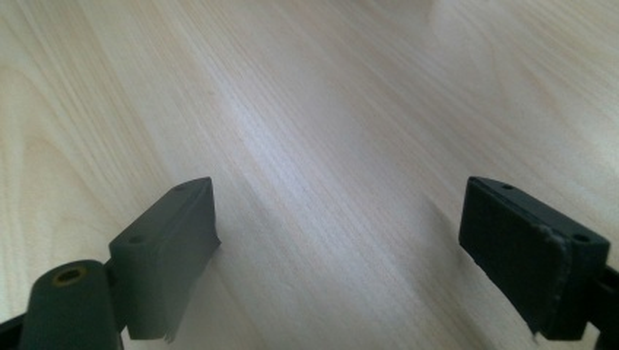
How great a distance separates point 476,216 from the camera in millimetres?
85

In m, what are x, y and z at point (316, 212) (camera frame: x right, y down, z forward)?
(0.003, 0.013, 0.112)

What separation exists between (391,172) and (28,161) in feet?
0.440

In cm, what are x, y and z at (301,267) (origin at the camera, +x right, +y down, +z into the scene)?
(-0.2, 3.0, 10.5)

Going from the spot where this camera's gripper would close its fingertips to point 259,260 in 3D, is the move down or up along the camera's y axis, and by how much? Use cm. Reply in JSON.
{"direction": "down", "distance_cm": 2.0}

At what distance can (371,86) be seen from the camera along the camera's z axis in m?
0.134

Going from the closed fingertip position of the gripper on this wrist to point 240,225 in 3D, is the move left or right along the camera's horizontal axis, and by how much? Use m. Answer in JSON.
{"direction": "left", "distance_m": 0.033}

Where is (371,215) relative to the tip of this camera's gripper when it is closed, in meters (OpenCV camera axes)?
(0.013, 0.006, 0.000)

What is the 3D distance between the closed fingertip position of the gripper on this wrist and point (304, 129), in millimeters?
31

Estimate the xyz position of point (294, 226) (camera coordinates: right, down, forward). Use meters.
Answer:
(-0.005, 0.018, 0.110)

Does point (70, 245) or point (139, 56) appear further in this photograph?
point (139, 56)

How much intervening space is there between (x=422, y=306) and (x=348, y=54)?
106mm

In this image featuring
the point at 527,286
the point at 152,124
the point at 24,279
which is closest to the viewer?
the point at 527,286

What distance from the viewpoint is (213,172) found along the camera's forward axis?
0.117 m

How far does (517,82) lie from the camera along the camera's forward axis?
0.452 feet

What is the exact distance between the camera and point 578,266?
0.199 ft

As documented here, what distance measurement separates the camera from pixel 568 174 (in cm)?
12.1

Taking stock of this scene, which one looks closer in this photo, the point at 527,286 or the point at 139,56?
the point at 527,286

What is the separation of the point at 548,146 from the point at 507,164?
2.0 centimetres

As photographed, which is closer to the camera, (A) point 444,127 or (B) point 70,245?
(B) point 70,245

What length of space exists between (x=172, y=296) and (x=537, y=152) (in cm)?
13.7

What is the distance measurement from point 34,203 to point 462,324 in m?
0.149

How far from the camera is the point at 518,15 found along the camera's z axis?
154 mm

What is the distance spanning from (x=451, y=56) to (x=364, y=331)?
121 millimetres

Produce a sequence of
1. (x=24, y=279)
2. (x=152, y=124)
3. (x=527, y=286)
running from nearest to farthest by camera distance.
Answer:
(x=527, y=286), (x=24, y=279), (x=152, y=124)

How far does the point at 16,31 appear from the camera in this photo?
0.452ft

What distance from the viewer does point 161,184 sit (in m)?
0.114
